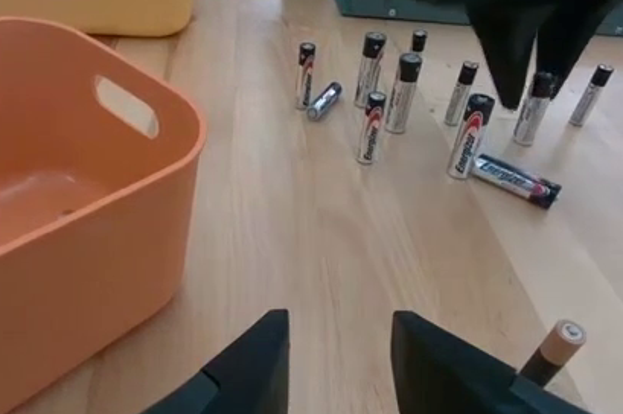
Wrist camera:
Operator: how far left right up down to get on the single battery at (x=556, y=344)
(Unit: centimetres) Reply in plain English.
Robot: Before approaching the single battery at (x=556, y=344), the arm must first move 7.7cm right and 3.6cm down.
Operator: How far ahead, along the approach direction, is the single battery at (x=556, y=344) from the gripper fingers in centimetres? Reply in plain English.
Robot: The single battery at (x=556, y=344) lies ahead of the gripper tips, along the gripper axis, by 4.9cm.
